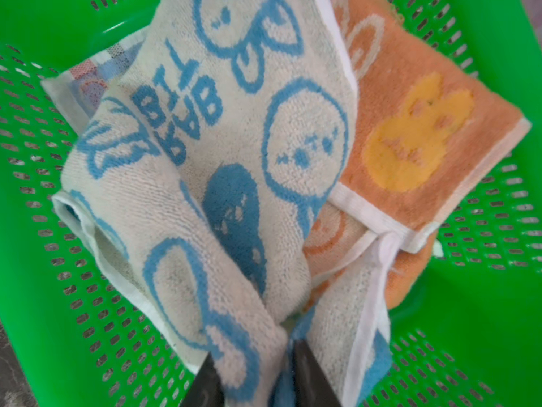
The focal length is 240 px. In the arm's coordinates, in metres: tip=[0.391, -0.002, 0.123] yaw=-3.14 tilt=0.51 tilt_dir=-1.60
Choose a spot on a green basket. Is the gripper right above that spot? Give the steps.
Green basket: pixel (500, 343)
Spot straight below the gripper: (256, 354)
Gap right in the picture ~ 0.155 m
Gap up in the picture ~ -0.023 m, after correcting for the viewing angle (in raw pixels, the point is above the landing spot)
Picture right, in the arm's axes = (cos(yaw), sin(yaw)) = (cos(-3.14), sin(-3.14)) = (-1.000, -0.002)
Picture up, in the arm's axes = (-sin(yaw), cos(yaw)) = (0.002, -1.000)
Move = gap right * picture right + gap up * picture up = 0.155 * (-1.000, -0.002) + (-0.023) * (0.002, -1.000) = (-0.155, 0.023) m
Goal = tip + move = (0.391, -0.002) + (-0.155, 0.023) = (0.236, 0.021) m
Distance to move = sqrt((-0.155)**2 + 0.023**2) = 0.157 m
Lined up (within 0.02 m)? 0.157 >= 0.02, so no
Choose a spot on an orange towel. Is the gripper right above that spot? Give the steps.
Orange towel: pixel (438, 129)
Spot straight below the gripper: (256, 354)
Gap right in the picture ~ 0.095 m
Gap up in the picture ~ 0.093 m
Picture right, in the arm's axes = (cos(yaw), sin(yaw)) = (cos(-3.14), sin(-3.14)) = (-1.000, -0.002)
Picture up, in the arm's axes = (-sin(yaw), cos(yaw)) = (0.002, -1.000)
Move = gap right * picture right + gap up * picture up = 0.095 * (-1.000, -0.002) + 0.093 * (0.002, -1.000) = (-0.095, -0.093) m
Goal = tip + move = (0.391, -0.002) + (-0.095, -0.093) = (0.296, -0.095) m
Distance to move = sqrt((-0.095)**2 + (-0.093)**2) = 0.133 m
Lined up (within 0.02 m)? 0.133 >= 0.02, so no
